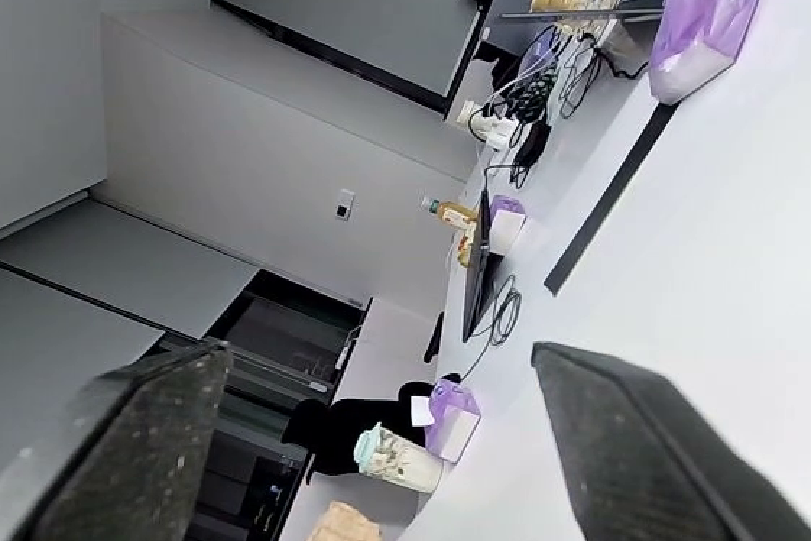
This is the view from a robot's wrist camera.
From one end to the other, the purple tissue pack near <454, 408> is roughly 12.1 centimeters.
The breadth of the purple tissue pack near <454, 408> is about 7.2 centimeters.
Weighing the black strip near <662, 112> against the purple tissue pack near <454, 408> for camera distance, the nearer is the black strip.
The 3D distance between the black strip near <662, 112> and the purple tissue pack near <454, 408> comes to 48.0 centimeters.
